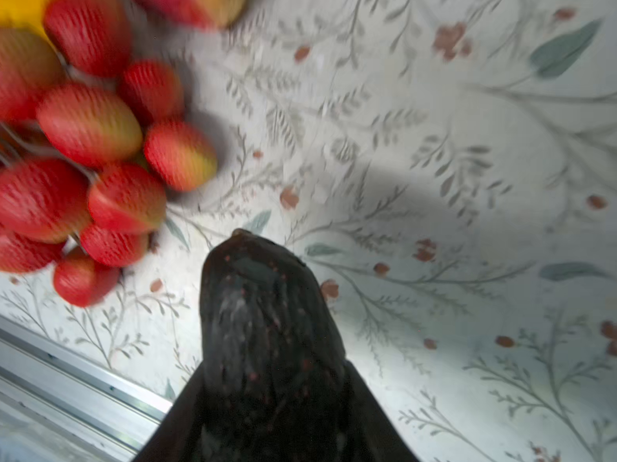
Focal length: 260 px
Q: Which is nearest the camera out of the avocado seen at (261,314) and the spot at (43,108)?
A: The avocado seen at (261,314).
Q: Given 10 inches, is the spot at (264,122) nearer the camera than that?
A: Yes.
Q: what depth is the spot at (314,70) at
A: About 154 millimetres.
